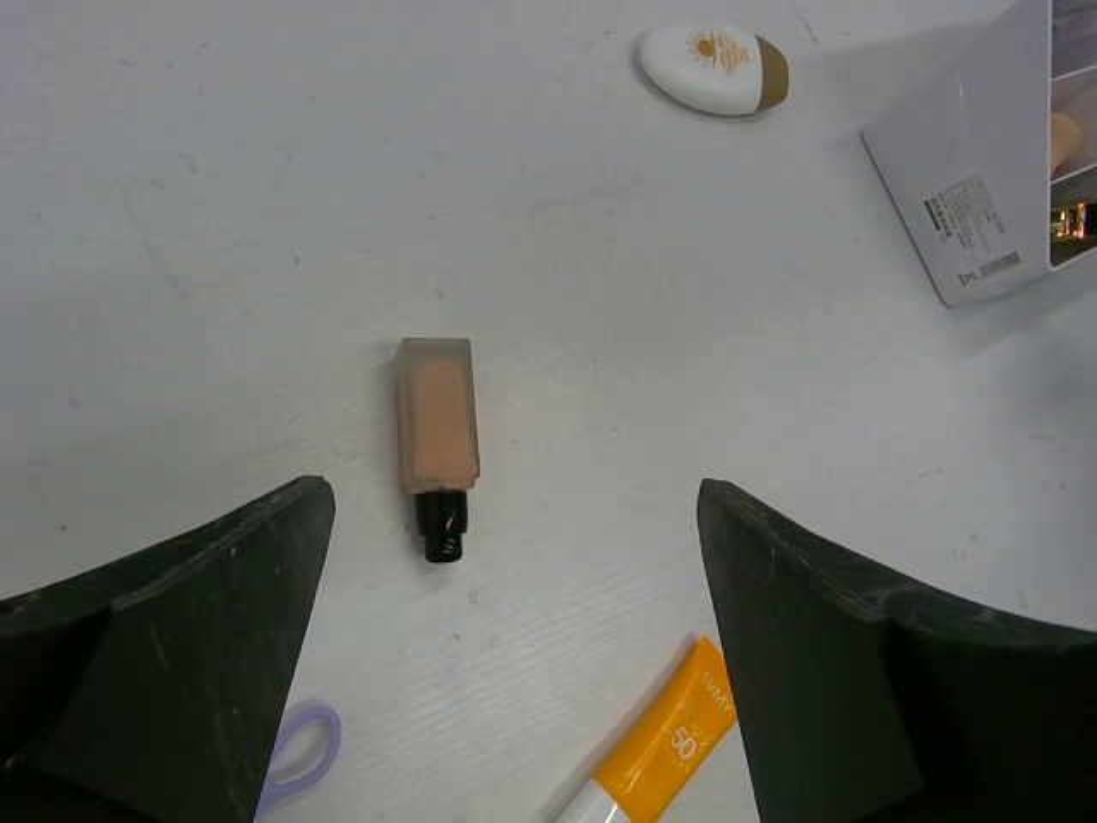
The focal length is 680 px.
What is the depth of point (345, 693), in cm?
29.2
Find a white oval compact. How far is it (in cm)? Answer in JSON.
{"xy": [713, 67], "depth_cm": 40.6}
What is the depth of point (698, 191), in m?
0.411
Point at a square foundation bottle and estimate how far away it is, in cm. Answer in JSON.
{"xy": [436, 403], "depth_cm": 30.0}
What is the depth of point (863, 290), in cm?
44.0
